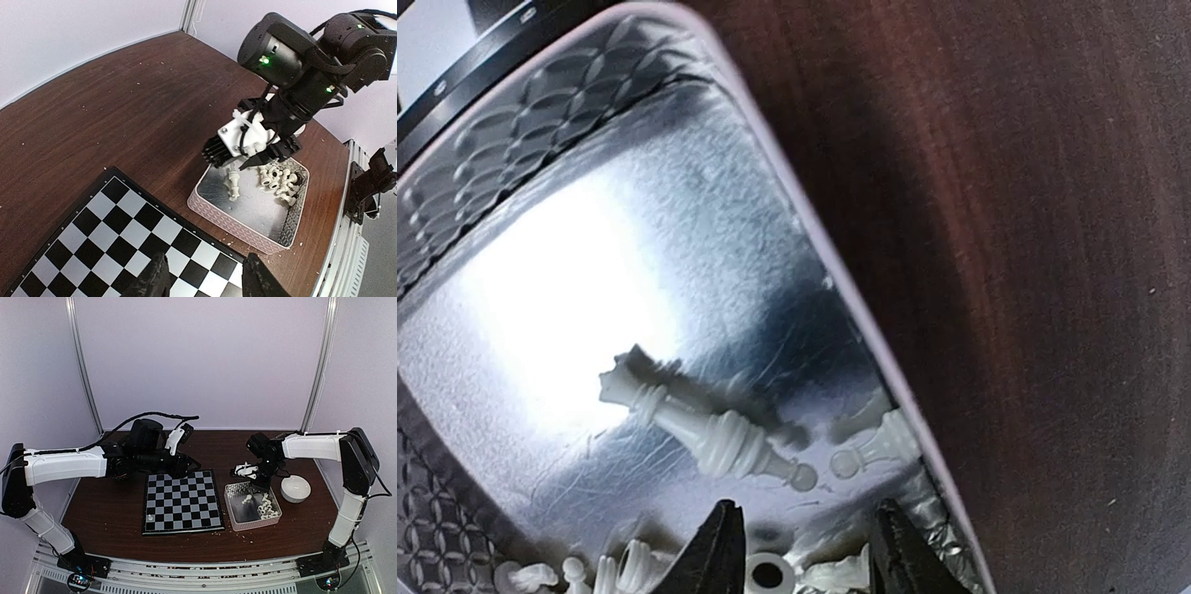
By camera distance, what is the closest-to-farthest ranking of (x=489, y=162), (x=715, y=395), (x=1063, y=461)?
(x=489, y=162) < (x=715, y=395) < (x=1063, y=461)

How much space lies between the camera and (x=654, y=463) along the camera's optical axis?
0.381ft

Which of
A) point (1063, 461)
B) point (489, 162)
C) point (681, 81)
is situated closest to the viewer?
point (489, 162)

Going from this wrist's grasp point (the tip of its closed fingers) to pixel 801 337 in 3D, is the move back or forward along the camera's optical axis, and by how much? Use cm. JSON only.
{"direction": "forward", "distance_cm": 1.9}

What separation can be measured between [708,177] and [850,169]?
3.6cm

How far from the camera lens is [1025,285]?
116mm

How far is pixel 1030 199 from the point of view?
0.359 ft

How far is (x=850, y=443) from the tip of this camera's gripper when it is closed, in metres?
0.032

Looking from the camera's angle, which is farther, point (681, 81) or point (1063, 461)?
point (1063, 461)

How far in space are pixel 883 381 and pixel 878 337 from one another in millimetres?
14

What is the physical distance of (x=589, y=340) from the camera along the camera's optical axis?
0.106 metres

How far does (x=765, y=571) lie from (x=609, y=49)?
0.148m

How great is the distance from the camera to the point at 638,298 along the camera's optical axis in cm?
10.5

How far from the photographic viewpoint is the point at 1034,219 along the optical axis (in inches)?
4.37

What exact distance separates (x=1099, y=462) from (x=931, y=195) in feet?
0.455

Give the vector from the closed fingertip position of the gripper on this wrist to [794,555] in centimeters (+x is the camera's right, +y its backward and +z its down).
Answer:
(-0.4, -3.6, 3.8)

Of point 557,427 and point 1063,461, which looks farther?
point 1063,461

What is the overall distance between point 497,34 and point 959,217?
0.132 meters

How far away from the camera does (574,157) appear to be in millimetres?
94

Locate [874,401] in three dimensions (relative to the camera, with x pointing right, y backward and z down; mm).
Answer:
(21, -117, 31)

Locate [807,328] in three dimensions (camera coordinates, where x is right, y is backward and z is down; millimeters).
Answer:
(2, -111, 9)

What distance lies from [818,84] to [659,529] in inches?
5.72

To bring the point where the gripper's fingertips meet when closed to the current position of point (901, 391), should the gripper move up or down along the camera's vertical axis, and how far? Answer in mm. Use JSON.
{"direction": "up", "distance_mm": 26}

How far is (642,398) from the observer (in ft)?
0.333

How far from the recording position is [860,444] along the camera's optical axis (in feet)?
0.391

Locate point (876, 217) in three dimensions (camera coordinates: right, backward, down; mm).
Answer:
(20, -107, -20)
